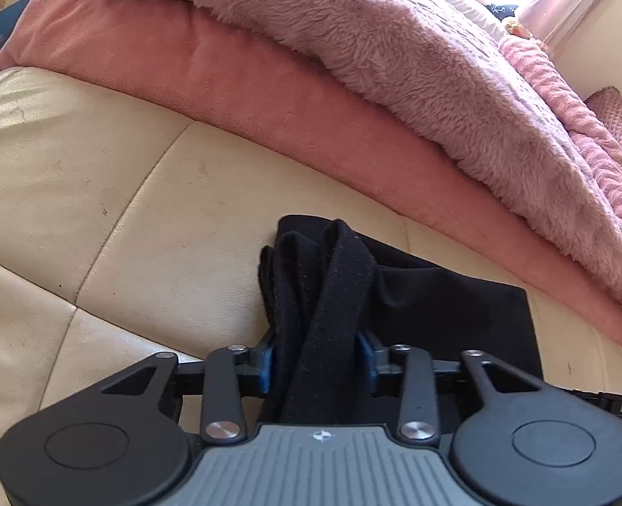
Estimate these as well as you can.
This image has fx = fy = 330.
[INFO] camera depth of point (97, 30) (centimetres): 19.1
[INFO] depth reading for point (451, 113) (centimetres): 25.6
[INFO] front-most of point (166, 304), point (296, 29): point (166, 304)
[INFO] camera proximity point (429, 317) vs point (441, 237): point (429, 317)
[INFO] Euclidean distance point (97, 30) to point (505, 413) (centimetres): 35.0
